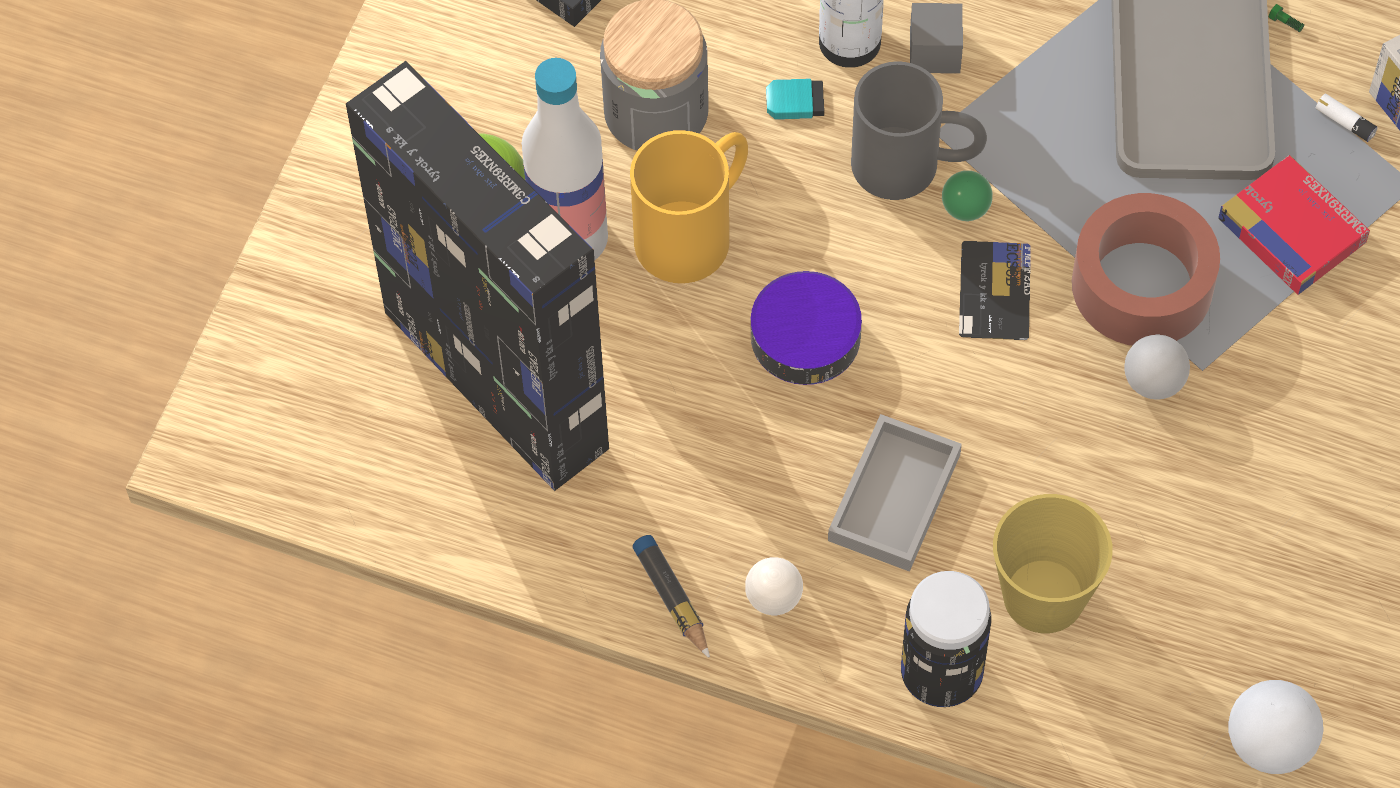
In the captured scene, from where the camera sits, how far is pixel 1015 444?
2.659 meters

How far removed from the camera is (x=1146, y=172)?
2759 millimetres

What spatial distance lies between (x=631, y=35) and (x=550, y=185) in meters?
0.158

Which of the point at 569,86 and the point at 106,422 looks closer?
the point at 569,86

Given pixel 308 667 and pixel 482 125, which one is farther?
pixel 308 667

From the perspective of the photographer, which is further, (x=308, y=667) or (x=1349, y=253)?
(x=308, y=667)

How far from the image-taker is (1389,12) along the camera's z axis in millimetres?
2838

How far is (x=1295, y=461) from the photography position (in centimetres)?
264.9

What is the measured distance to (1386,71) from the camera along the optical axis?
2.757m

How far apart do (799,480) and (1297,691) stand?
409mm

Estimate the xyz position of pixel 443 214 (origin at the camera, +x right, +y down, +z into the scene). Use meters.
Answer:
(-0.178, -0.125, 2.428)

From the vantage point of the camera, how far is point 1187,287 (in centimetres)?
266.5

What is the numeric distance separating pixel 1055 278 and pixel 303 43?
115.1 cm

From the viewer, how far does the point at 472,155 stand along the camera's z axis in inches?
95.65

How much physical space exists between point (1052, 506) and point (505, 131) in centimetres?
56.1

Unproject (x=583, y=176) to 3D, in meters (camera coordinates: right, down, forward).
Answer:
(-0.087, -0.163, 2.623)

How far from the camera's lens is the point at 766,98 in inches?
110.36
